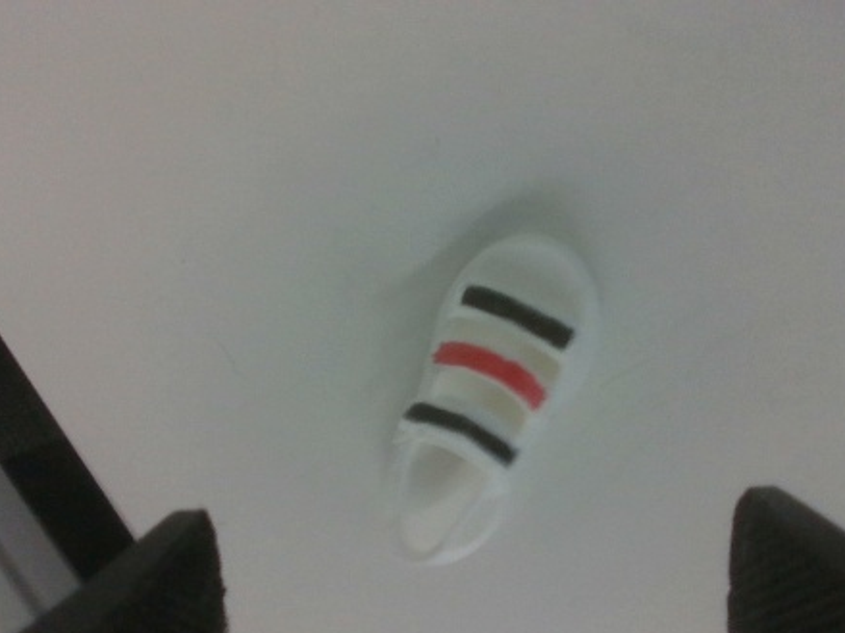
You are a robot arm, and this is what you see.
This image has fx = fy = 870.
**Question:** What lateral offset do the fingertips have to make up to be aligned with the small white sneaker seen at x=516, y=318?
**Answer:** Estimate: 1.8 cm to the right.

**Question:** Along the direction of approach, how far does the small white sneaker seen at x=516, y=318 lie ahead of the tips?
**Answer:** About 17.8 cm along the axis.

